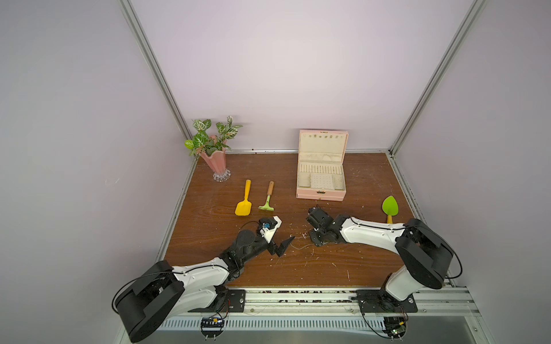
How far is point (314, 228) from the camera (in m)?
0.728
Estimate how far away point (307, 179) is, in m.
1.044
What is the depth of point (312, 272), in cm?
81.8
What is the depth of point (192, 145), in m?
0.864
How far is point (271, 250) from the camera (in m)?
0.734
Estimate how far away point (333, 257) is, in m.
0.850
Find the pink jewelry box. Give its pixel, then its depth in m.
(321, 173), 1.049 m
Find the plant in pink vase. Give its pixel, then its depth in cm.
(213, 148), 96.6 cm
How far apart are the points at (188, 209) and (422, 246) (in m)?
0.942
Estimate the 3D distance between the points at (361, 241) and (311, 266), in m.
0.325
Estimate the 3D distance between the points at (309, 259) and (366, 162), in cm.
65.0
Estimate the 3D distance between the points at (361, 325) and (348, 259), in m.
0.217
